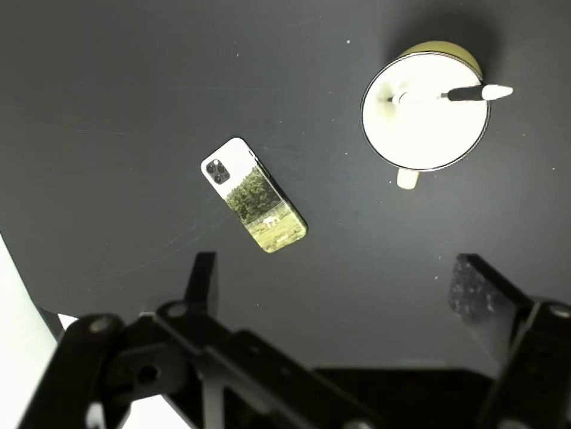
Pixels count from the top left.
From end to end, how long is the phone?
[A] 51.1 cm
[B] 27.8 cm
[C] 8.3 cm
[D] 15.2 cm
D
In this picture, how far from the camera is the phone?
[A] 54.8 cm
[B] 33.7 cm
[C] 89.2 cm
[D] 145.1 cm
A
